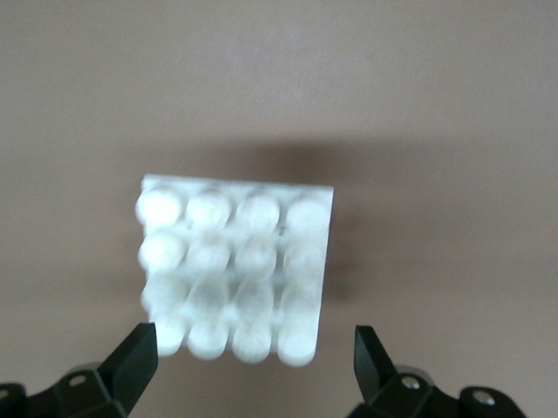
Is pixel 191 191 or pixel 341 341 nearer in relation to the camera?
pixel 191 191

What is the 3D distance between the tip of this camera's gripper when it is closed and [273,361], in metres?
0.104

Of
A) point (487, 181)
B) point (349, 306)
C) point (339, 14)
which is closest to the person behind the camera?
point (339, 14)

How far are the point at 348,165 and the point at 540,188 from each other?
0.124 meters

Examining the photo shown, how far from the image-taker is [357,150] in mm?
213

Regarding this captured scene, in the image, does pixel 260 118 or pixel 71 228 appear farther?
pixel 71 228

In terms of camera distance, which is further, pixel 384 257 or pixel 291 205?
pixel 384 257

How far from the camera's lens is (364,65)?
0.201m

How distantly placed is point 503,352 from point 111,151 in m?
0.309

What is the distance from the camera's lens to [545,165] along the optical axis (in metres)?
0.211

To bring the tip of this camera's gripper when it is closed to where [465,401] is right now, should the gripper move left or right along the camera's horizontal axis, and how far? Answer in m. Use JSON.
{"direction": "right", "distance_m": 0.063}

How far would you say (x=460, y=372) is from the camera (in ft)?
0.816

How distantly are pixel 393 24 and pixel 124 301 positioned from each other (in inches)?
10.08

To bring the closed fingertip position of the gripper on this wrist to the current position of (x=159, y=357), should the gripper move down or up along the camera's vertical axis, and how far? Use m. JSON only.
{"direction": "down", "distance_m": 0.053}

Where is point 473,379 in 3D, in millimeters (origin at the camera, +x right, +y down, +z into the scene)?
(144, 126, 249)

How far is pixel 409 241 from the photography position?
227mm

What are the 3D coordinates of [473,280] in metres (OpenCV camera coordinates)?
(0.133, 0.049, 0.232)

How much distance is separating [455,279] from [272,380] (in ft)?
0.505

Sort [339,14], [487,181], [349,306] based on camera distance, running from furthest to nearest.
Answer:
1. [349,306]
2. [487,181]
3. [339,14]

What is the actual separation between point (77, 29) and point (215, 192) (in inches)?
5.07

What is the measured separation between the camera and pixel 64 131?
0.715ft

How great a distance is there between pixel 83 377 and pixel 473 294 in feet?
0.774

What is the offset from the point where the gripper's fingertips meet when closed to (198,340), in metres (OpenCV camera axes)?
(-0.041, 0.022, 0.047)

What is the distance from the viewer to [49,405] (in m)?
0.099

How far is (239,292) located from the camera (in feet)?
0.690

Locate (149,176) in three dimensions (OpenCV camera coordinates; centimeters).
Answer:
(-8.8, -2.3, 22.4)

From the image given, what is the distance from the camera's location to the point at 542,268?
0.746ft
